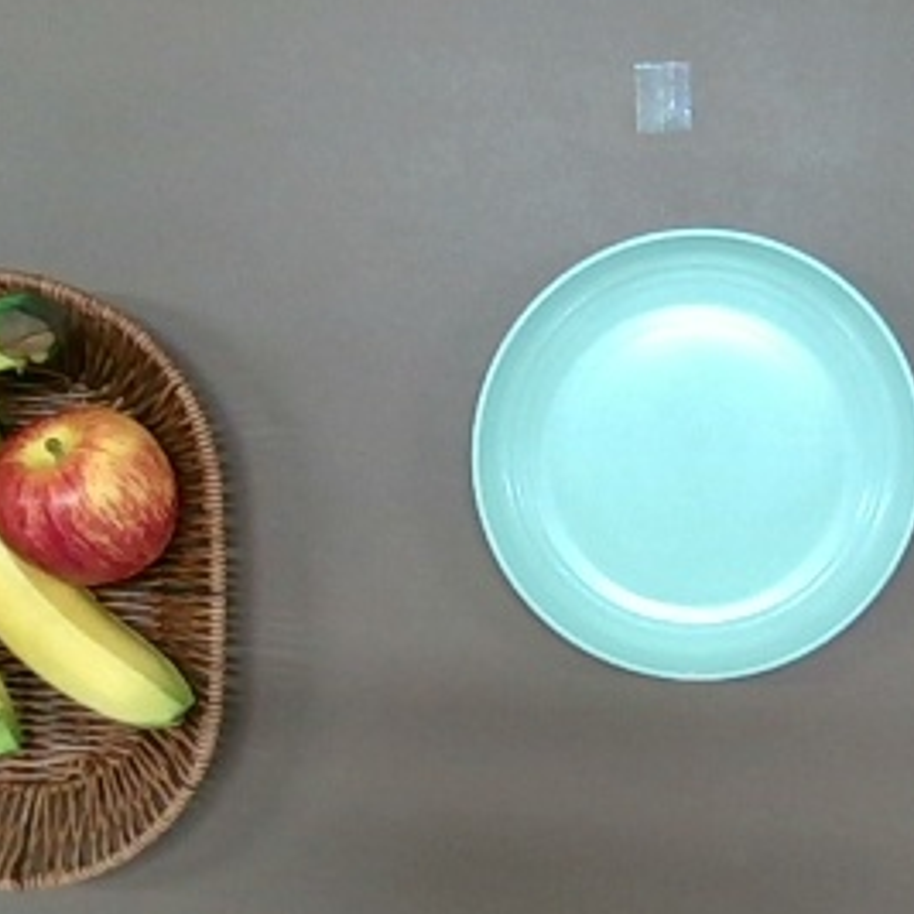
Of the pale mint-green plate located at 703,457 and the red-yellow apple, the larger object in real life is the pale mint-green plate.
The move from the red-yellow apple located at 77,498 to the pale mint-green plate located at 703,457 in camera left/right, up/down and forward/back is 26 centimetres to the right, 2 centimetres up and 5 centimetres forward.
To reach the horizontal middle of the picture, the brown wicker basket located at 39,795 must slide right.
